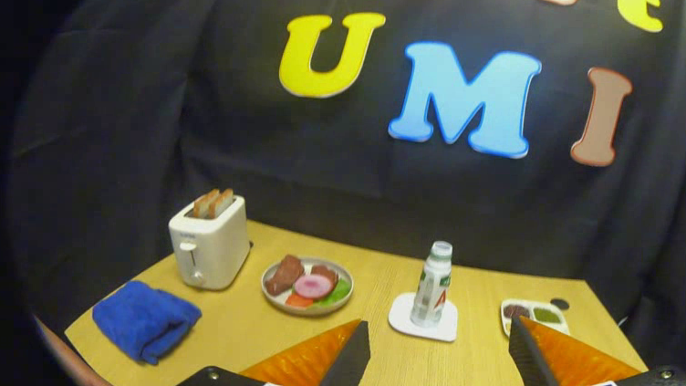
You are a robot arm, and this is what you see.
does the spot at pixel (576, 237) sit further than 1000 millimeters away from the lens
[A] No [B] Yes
A
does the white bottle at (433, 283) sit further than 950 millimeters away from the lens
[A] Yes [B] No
B
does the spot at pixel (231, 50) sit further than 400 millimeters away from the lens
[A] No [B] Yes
B
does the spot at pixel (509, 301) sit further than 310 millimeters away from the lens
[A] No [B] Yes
B
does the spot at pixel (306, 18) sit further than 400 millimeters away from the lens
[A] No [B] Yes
B
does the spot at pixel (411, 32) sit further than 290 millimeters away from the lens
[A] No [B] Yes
B
